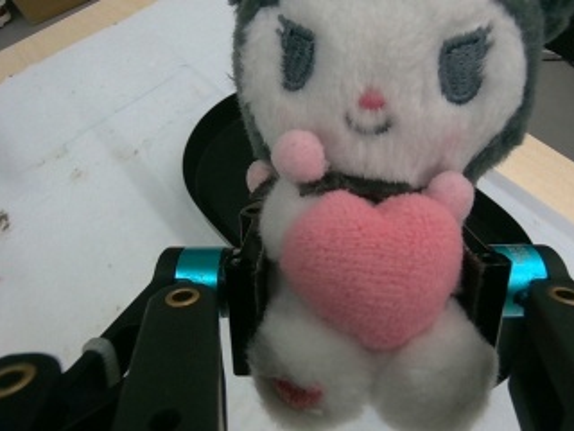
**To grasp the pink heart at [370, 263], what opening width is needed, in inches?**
About 1.2 inches.

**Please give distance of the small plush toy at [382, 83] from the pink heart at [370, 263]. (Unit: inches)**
About 1.2 inches.

